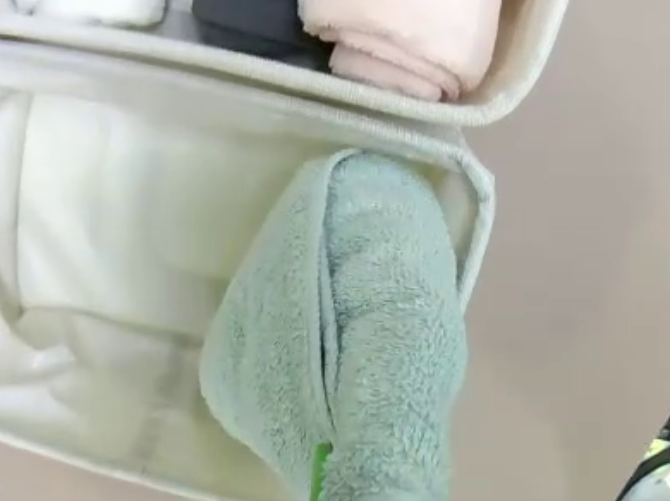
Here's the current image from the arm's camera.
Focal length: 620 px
Estimate the distance from the camera to the sage-green towel at 356,347.
5.9 inches
What's the range from the camera to point 263,24?
11.1 inches
ok so point 359,328 and point 97,493, which one is further away from the camera in this shot
point 97,493
At what distance from the camera does point 511,193 appear?
15.6 inches
Distance, point 511,193 to the sage-green towel at 356,347?
10.9 inches
Which has the larger distance to the camera, point 377,23 or point 19,496?
point 19,496
What distance separates point 148,23 from the camera?
11.7 inches
Give me the direct distance from point 377,23 to point 97,493.
69.2 inches
